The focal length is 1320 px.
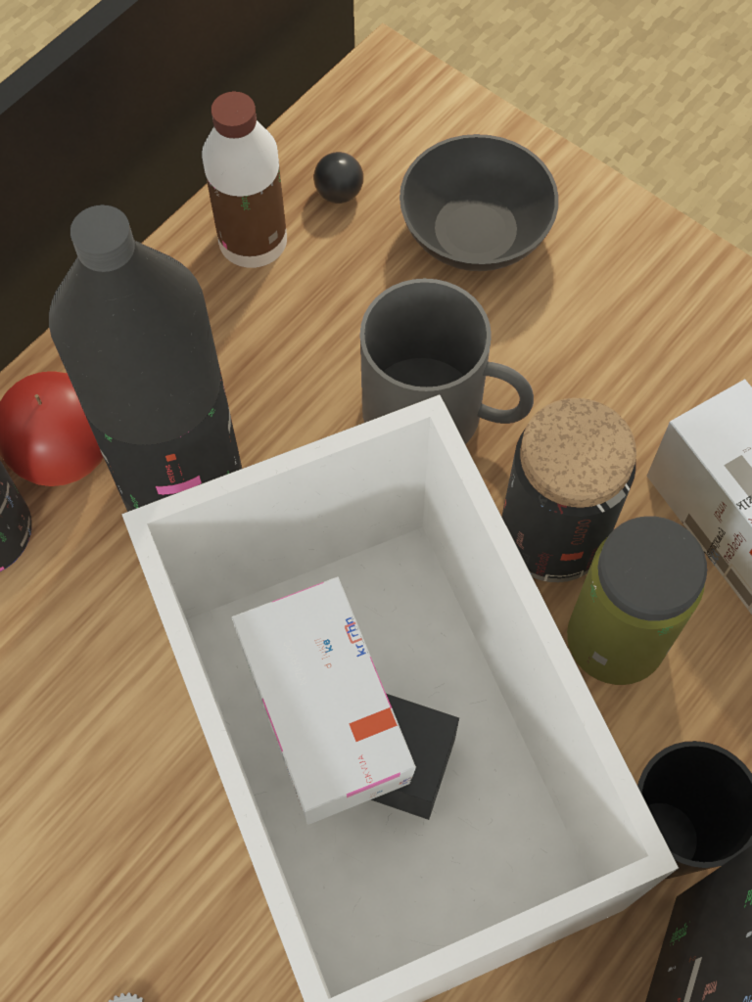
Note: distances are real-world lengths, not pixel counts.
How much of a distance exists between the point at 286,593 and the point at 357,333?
8.57 inches

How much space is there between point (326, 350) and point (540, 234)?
18.7 cm

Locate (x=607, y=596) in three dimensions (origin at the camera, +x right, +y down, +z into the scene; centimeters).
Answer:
(13.7, 5.6, 77.9)

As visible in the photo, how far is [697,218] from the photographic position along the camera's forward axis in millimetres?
1877

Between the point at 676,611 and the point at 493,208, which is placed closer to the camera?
the point at 676,611

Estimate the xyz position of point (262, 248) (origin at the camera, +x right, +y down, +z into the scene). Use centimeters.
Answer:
(-8.7, -19.4, 101.0)

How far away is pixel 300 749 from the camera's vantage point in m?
0.739

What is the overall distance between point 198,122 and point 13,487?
1.210ft

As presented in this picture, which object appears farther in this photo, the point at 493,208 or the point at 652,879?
the point at 493,208

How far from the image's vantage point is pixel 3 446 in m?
0.905

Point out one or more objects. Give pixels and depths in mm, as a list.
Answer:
- bowl [479, 202]: 1050 mm
- ball [338, 177]: 1022 mm

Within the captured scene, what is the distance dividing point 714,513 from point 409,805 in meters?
0.281

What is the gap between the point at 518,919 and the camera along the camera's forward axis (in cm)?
66.5

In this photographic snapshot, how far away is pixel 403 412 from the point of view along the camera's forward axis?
78.5 centimetres

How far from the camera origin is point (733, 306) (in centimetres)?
101.4

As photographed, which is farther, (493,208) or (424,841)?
(493,208)

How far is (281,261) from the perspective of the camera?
103.3cm

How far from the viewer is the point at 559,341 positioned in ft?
3.286
